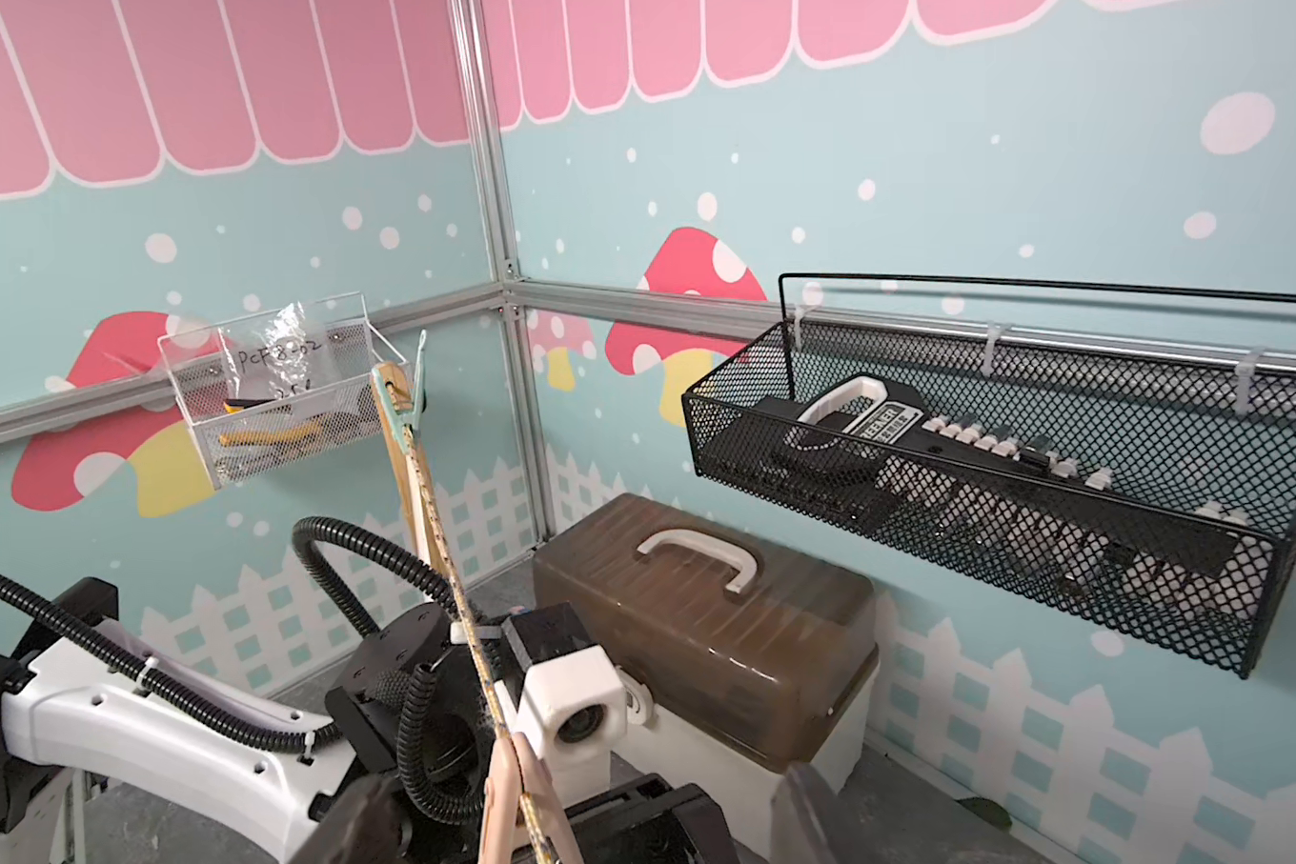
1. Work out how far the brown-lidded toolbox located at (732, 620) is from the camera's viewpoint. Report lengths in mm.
The depth is 568 mm.
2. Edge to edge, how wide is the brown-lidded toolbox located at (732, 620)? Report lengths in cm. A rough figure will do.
Around 19 cm, I'd say.
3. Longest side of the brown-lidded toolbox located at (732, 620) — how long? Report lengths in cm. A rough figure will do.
33 cm end to end.
